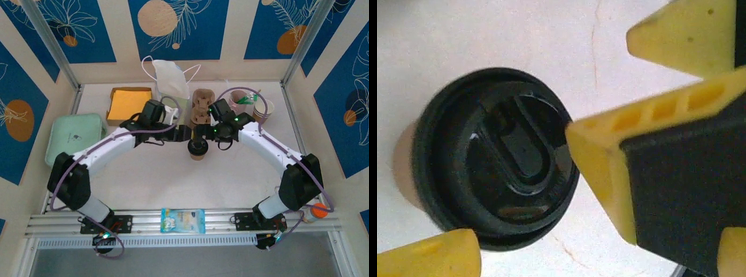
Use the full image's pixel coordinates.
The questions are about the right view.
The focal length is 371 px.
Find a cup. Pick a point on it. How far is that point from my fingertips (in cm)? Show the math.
Where the fingertips would meet: pixel (598, 247), depth ≈ 9.4 cm
Cup: pixel (493, 159), depth ≈ 16.2 cm
Ahead = object depth − fingertip depth = 16.2 − 9.4 = 6.8 cm
Right of the fingertips ≈ -4.5 cm
Down from the fingertips ≈ -1.3 cm
Total distance = √(ahead² + right² + down²) = √(6.8² + (-4.5)² + (-1.3)²) = 8.3 cm
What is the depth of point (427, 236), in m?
0.24
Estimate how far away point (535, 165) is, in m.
0.18
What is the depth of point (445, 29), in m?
0.26
